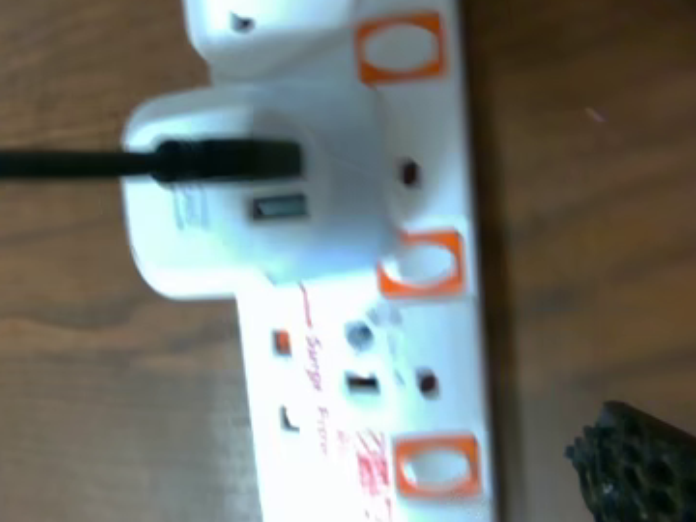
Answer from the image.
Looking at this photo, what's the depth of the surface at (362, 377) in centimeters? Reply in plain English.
Roughly 17.1 centimeters from the viewpoint.
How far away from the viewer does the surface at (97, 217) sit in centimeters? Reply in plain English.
Somewhere near 21.9 centimeters.
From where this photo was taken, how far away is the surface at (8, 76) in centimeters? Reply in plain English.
Somewhere near 22.1 centimeters.
